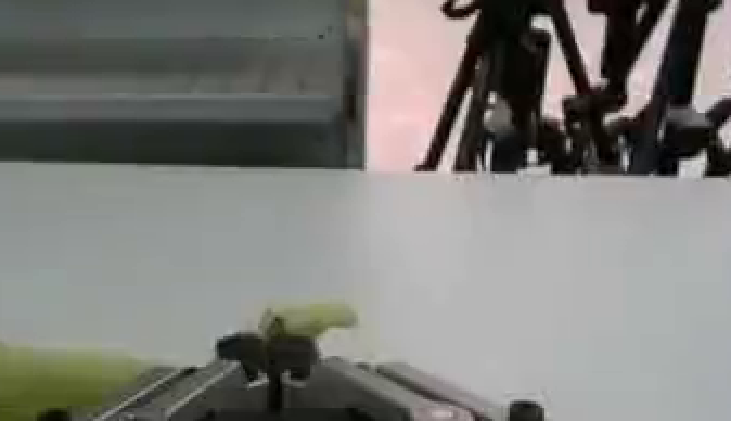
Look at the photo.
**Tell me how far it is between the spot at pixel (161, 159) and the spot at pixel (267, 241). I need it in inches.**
Around 39.2 inches.

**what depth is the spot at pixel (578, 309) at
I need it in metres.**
Close to 0.404 metres.

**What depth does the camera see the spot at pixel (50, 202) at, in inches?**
The camera is 20.1 inches from the spot at pixel (50, 202).

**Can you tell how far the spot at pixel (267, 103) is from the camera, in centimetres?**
Looks like 100.6 centimetres.

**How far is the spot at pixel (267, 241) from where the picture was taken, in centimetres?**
About 46.1 centimetres from the camera.

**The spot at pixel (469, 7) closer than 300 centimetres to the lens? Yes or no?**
yes

